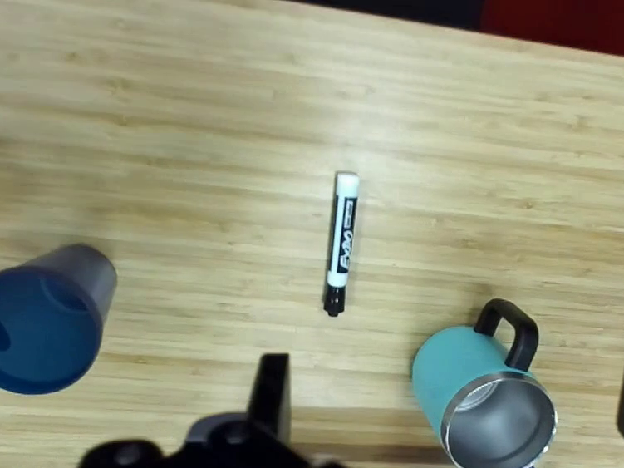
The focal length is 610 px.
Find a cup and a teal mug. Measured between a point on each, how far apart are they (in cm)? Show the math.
Cup: at (33, 310), depth ≈ 40.5 cm
Teal mug: at (488, 401), depth ≈ 52.8 cm
Gap across the image ≈ 34.0 cm
Depth gap = 52.8 − 40.5 = 12.3 cm
Total distance = √(gap across the image² + depth gap²) = √(34.0² + 12.3²) = 36.2 cm
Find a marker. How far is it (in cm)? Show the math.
Position in the image: (347, 181)
Edge pixels: (334, 316), (348, 173)
Apparent size = √((348 − 334)² + (316 − 173)²) = 144 px
Physical size ≈ 12.3 cm
Distance from the camera = focal length × physical size / apparent size = 610 × 12.3 / 144 = 52.1 cm
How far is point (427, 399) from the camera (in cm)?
51.1
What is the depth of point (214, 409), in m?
0.56
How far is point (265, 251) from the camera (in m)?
0.51
